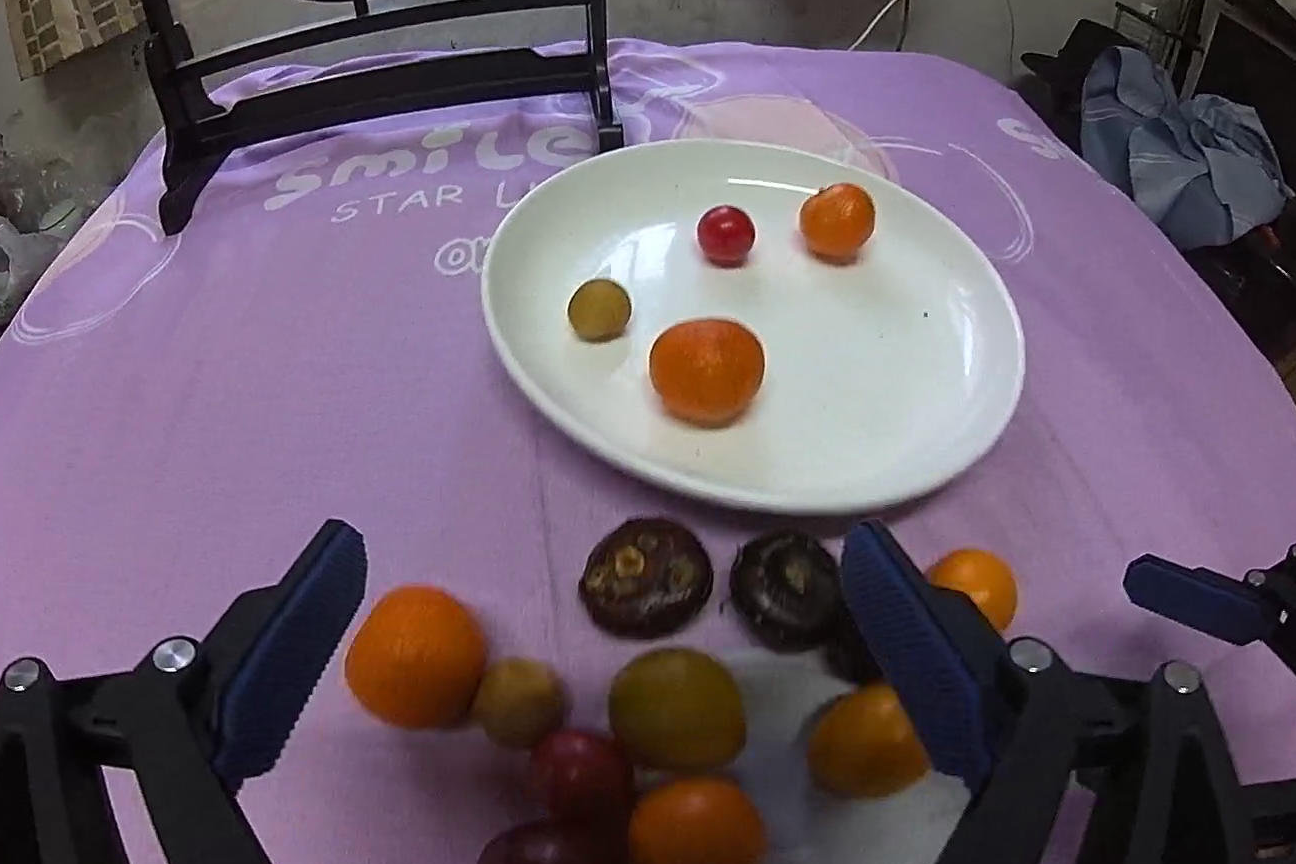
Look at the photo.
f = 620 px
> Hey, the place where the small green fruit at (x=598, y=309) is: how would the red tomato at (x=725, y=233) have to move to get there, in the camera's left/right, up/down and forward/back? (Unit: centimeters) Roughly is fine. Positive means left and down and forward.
(6, 4, -4)
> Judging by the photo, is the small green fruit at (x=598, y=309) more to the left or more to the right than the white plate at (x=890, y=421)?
left
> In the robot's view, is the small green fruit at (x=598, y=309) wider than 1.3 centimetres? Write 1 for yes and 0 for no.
1
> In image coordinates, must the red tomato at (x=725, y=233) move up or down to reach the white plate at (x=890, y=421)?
down
